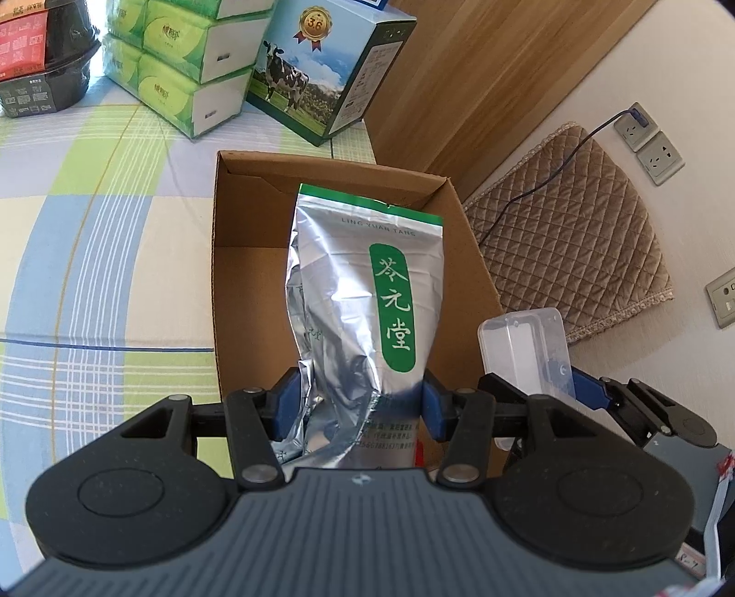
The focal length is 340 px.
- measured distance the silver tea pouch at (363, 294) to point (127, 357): 242mm
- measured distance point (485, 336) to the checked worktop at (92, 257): 354mm
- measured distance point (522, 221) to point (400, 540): 763mm
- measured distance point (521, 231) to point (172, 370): 704mm
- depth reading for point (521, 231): 693mm
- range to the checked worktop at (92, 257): 264mm
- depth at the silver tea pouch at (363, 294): 135mm
